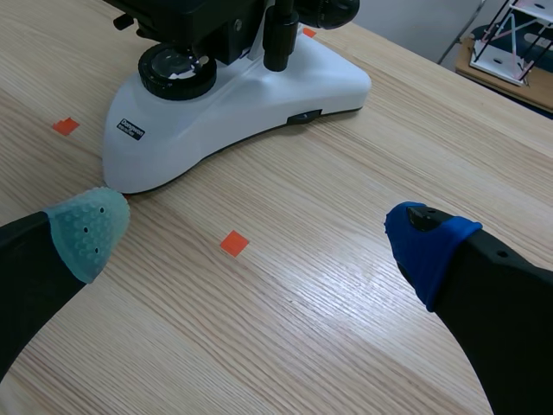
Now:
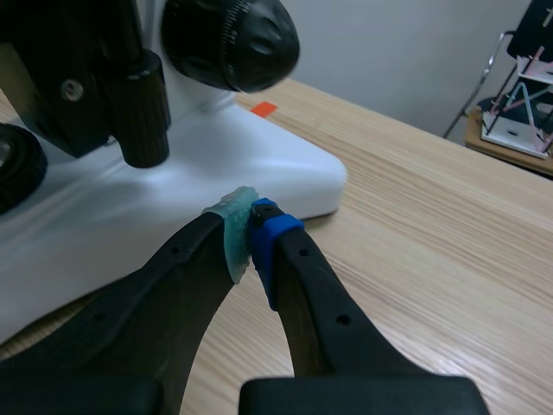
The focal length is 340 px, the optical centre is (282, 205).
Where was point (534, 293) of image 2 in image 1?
[474, 161]
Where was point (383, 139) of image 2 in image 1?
[392, 62]
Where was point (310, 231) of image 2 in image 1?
[345, 120]
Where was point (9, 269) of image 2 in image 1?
[210, 122]
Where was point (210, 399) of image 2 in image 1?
[301, 198]
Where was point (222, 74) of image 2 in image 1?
[316, 19]
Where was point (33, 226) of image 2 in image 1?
[218, 101]
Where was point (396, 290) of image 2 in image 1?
[396, 154]
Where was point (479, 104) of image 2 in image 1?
[473, 31]
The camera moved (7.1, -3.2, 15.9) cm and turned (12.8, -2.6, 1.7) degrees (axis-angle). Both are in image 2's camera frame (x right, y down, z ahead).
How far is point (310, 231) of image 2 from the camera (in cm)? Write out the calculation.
Match in image 1: (345, 120)
Lens distortion: small
With the camera's turn undone = (345, 120) rotated by (-12.8, 2.6, -1.7) degrees = (358, 195)
Parallax in x = 358 - 310 = 48 px
Pixels from centre = 358 - 282 = 76 px
Depth = (focal length * move right - pixels from centre * move ahead) / parallax = (340 * 7.1 - 76 * 15.9) / 48 = (2414 - 1208.4) / 48 = 1205.6 / 48 = 25.1 cm
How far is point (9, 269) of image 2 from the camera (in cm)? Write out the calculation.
Match in image 1: (210, 122)
Lens distortion: small
With the camera's turn undone = (210, 122) rotated by (-12.8, 2.6, -1.7) degrees = (227, 202)
Parallax in x = 227 - 9 = 218 px
Pixels from centre = 227 - 282 = -55 px
Depth = (focal length * move right - pixels from centre * move ahead) / parallax = (340 * 7.1 - (-55) * 15.9) / 218 = (2414 - (-874.5)) / 218 = 3288.5 / 218 = 15.1 cm
